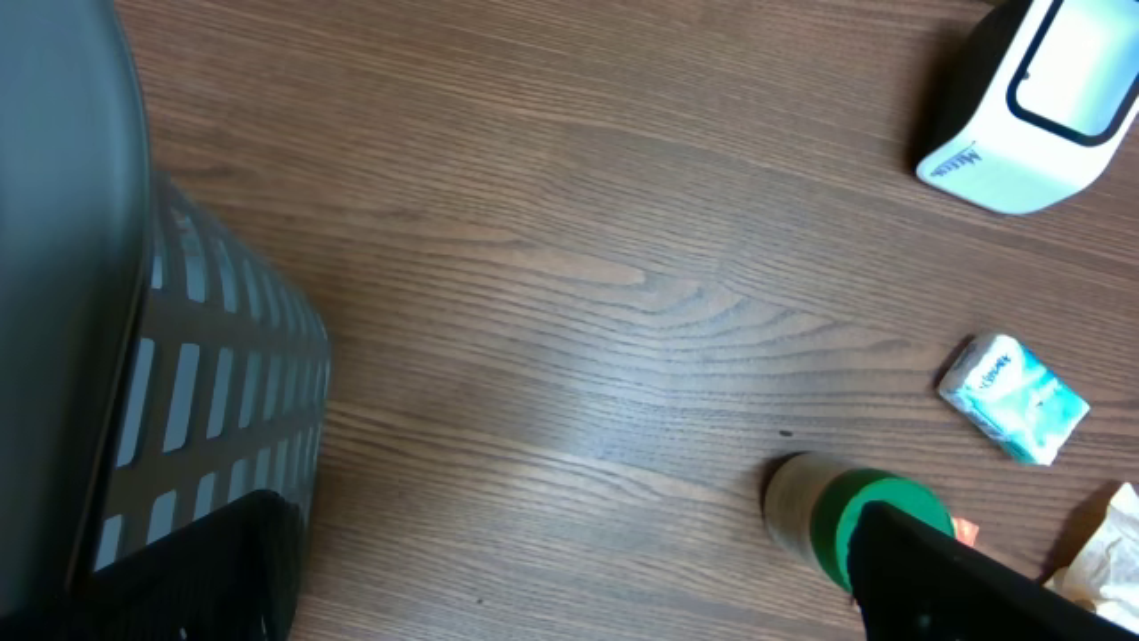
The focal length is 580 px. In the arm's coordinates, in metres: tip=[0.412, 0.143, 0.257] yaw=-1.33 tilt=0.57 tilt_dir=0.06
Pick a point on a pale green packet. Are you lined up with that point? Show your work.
Pale green packet: pixel (999, 385)
Spot straight below the gripper: (519, 419)
Offset right in the image ≈ 0.301 m
Offset up in the image ≈ 0.024 m
Image right, in the arm's axes = (cos(yaw), sin(yaw)) = (cos(-1.33), sin(-1.33)) = (0.238, -0.971)
Image up, in the arm's axes = (-sin(yaw), cos(yaw)) = (0.971, 0.238)
Move = offset right · image right + offset up · image up = 0.301 · (0.238, -0.971) + 0.024 · (0.971, 0.238) = (0.095, -0.287) m
Target = tip + move = (0.412, 0.143) + (0.095, -0.287) = (0.507, -0.144) m
Distance to move = √(0.095² + (-0.287)²) = 0.302 m
Lined up (within 0.02 m)? 0.302 ≥ 0.02, so no
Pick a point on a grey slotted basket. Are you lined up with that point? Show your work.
Grey slotted basket: pixel (216, 451)
Spot straight below the gripper: (519, 419)
Offset right in the image ≈ -0.096 m
Offset up in the image ≈ 0.002 m
Image right, in the arm's axes = (cos(yaw), sin(yaw)) = (cos(-1.33), sin(-1.33)) = (0.238, -0.971)
Image up, in the arm's axes = (-sin(yaw), cos(yaw)) = (0.971, 0.238)
Move = offset right · image right + offset up · image up = -0.096 · (0.238, -0.971) + 0.002 · (0.971, 0.238) = (-0.021, 0.094) m
Target = tip + move = (0.412, 0.143) + (-0.021, 0.094) = (0.391, 0.237) m
Distance to move = √((-0.021)² + 0.094²) = 0.096 m
Lined up (within 0.02 m)? 0.096 ≥ 0.02, so no
